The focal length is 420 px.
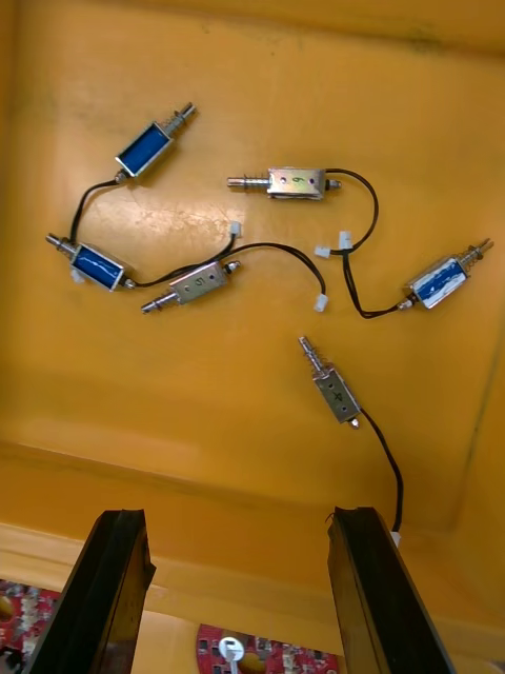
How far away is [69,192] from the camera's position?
24.0 cm

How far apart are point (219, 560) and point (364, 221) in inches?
7.50

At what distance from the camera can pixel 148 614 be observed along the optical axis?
10.55 inches

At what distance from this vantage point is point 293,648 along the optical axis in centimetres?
24.7

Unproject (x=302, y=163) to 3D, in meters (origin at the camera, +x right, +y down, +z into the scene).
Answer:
(0.033, -0.090, 0.228)

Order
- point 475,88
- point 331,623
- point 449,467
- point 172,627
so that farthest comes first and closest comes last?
point 172,627 → point 449,467 → point 475,88 → point 331,623

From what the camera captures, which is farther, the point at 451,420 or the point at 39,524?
the point at 451,420

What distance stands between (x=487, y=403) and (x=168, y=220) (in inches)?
8.33

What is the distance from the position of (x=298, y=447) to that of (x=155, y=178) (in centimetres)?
17.8

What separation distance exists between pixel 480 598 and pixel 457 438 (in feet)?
0.26

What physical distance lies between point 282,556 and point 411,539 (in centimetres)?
8.5

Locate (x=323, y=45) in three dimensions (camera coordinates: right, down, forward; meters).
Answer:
(0.044, -0.151, 0.221)

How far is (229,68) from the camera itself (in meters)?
0.23

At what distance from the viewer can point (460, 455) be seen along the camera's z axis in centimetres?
24.1

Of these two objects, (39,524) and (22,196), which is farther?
(22,196)

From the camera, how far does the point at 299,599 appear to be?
19.0cm

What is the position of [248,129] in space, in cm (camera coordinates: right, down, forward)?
(0.4, -11.0, 22.8)

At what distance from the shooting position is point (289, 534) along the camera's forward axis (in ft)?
0.74

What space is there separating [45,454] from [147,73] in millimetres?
235

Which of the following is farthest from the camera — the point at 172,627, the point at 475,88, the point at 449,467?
the point at 172,627

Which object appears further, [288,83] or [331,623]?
[288,83]

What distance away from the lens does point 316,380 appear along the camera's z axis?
0.749ft

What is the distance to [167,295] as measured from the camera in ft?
0.76
